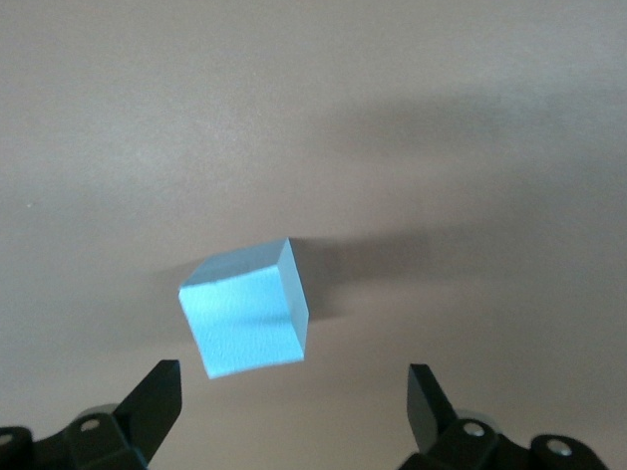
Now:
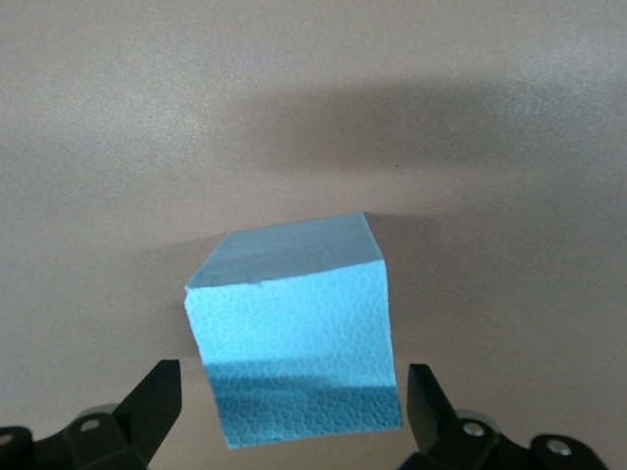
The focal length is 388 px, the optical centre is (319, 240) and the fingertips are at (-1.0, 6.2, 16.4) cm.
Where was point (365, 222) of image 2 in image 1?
[287, 243]
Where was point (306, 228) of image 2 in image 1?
[252, 250]
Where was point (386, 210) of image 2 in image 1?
[302, 235]
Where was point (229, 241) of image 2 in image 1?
[205, 261]
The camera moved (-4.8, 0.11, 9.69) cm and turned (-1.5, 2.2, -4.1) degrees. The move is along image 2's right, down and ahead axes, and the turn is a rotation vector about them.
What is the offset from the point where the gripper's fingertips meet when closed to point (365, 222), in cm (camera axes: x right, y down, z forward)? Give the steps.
Same point in image 1: (287, 243)
Lens distortion: small
With the camera's turn undone = (287, 243) rotated by (1.5, -2.2, 4.1) degrees = (272, 230)
Parallax in x = 272 − 365 = -93 px
Pixels from centre = 272 − 319 = -47 px
Depth = (focal length × move right − pixels from centre × move ahead) ÷ parallax = (388 × (-4.8) − (-47) × 9.69) ÷ (-93) = (-1862.4 − (-455.43)) ÷ (-93) = -1406.97 ÷ (-93) = 15.1 cm
Right of the camera = (x − centre x) × depth ÷ focal length = (365 − 319) × 15.1 ÷ 388 = 1.8 cm
Down from the camera = (y − centre y) × depth ÷ focal length = (222 − 240) × 15.1 ÷ 388 = -0.7 cm
From the fingertips = (right, down, depth) − fingertips = (1.8, -0.7, 15.1) − (-1.0, 6.2, 16.4) = (2.8, -6.9, -1.3) cm
Is that point where the fingertips would close? no
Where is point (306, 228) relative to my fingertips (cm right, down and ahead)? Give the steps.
Same point in image 1: (252, 250)
Lens distortion: small
With the camera's turn undone = (252, 250) rotated by (1.5, -2.2, 4.1) degrees = (236, 234)
Parallax in x = 236 − 306 = -70 px
Pixels from centre = 236 − 319 = -83 px
Depth = (focal length × move right − pixels from centre × move ahead) ÷ parallax = (388 × (-4.8) − (-83) × 9.69) ÷ (-70) = (-1862.4 − (-804.27)) ÷ (-70) = -1058.13 ÷ (-70) = 15.1 cm
Right of the camera = (x − centre x) × depth ÷ focal length = (306 − 319) × 15.1 ÷ 388 = -0.5 cm
Down from the camera = (y − centre y) × depth ÷ focal length = (228 − 240) × 15.1 ÷ 388 = -0.5 cm
From the fingertips = (right, down, depth) − fingertips = (-0.5, -0.5, 15.1) − (-1.0, 6.2, 16.4) = (0.5, -6.7, -1.3) cm
Is that point where the fingertips would close? no
